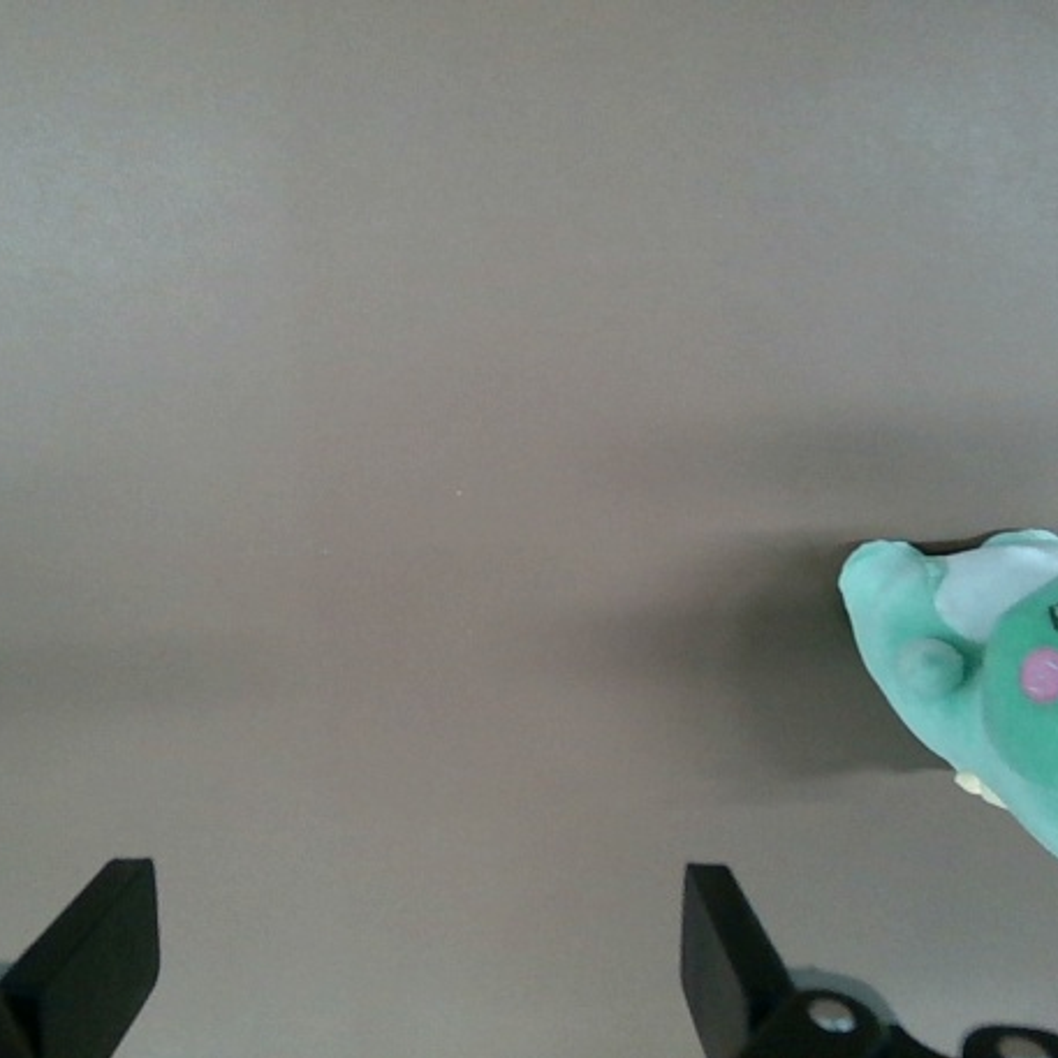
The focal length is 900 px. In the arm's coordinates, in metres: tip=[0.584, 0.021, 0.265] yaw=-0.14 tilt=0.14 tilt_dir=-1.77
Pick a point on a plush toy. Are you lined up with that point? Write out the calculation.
Plush toy: at (1054, 665)
Where the gripper would land: (463, 540)
Gap right in the image ~ 0.194 m
Gap up in the image ~ -0.009 m
Image right, in the arm's axes = (cos(yaw), sin(yaw)) = (cos(-0.14), sin(-0.14)) = (0.990, -0.140)
Image up, in the arm's axes = (-sin(yaw), cos(yaw)) = (0.140, 0.990)
Move = gap right * image right + gap up * image up = 0.194 * (0.990, -0.140) + (-0.009) * (0.140, 0.990) = (0.191, -0.036) m
Goal = tip + move = (0.584, 0.021) + (0.191, -0.036) = (0.775, -0.015) m
Length of the move = sqrt(0.191**2 + (-0.036)**2) = 0.194 m
Lined up (within 0.02 m)? 0.194 >= 0.02, so no
